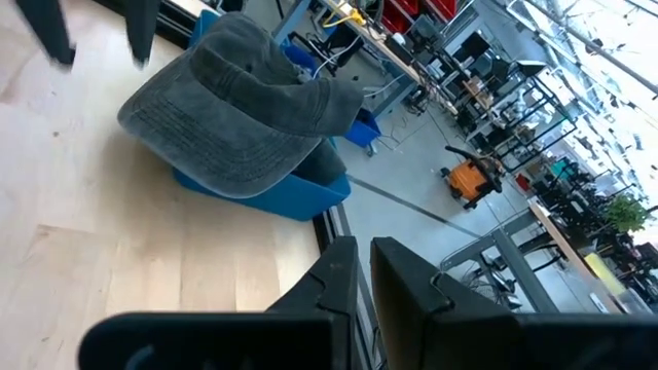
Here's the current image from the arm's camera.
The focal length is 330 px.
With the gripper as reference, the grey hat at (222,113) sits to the left.
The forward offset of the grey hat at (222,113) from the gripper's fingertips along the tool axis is 7.7 in.
